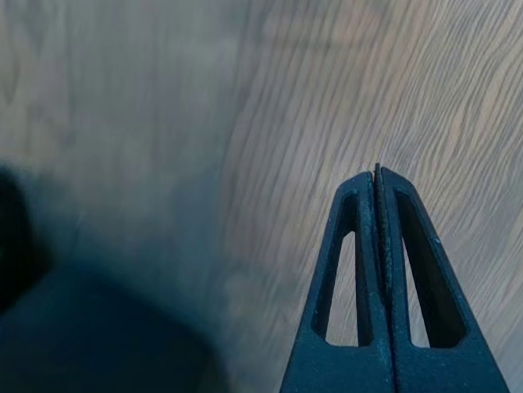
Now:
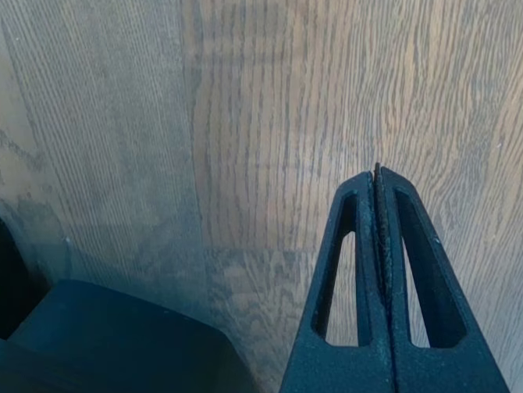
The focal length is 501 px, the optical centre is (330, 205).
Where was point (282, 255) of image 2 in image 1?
[286, 277]
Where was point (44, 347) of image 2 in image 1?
[39, 330]
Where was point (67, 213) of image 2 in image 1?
[85, 195]
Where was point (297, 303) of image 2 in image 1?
[291, 324]
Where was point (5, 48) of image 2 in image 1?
[64, 29]
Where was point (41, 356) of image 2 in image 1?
[37, 345]
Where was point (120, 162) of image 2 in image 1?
[150, 159]
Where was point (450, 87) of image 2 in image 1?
[490, 159]
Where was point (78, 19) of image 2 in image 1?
[143, 17]
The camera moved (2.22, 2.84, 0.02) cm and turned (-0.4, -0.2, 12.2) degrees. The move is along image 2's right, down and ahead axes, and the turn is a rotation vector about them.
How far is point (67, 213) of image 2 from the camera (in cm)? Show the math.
Match in image 1: (85, 195)
Lens distortion: small
With the camera's turn undone = (85, 195) rotated by (0.4, 0.2, -12.2) degrees = (90, 243)
Shift in y = 243 - 213 = 30 px
Pixels from centre = 243 - 205 = 38 px
Depth = (focal length · move down - pixels from centre · move ahead) / shift = (501 · 2.84 - 38 · 0.02) / 30 = (1422.84 - 0.76) / 30 = 1422.08 / 30 = 47.4 cm
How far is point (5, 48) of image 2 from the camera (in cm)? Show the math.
Match in image 1: (64, 29)
Lens distortion: small
With the camera's turn undone = (64, 29) rotated by (0.4, 0.2, -12.2) degrees = (34, 86)
Shift in y = 86 - 48 = 38 px
Pixels from centre = 86 - 205 = -119 px
Depth = (focal length · move down - pixels from centre · move ahead) / shift = (501 · 2.84 - (-119) · 0.02) / 38 = (1422.84 - (-2.38)) / 38 = 1425.22 / 38 = 37.5 cm
